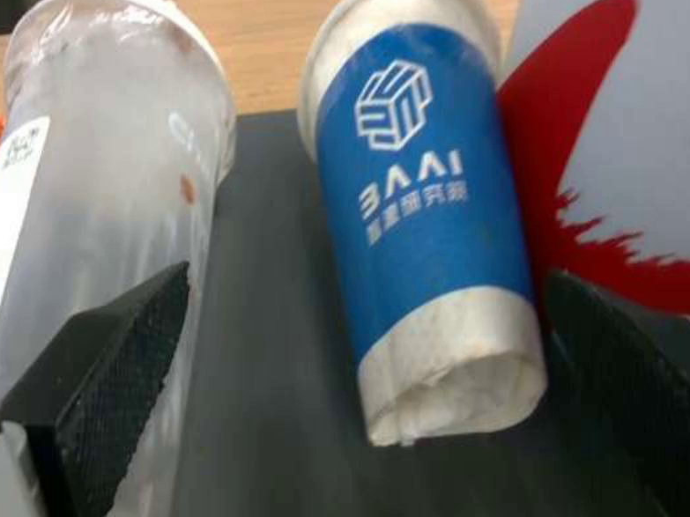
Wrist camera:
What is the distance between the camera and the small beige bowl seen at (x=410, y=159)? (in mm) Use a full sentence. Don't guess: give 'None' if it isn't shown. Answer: None
Locate the blue cup and estimate the distance from the camera (mm). Don't guess: give 'None' if it isn't shown. Answer: (x=424, y=203), 129 millimeters
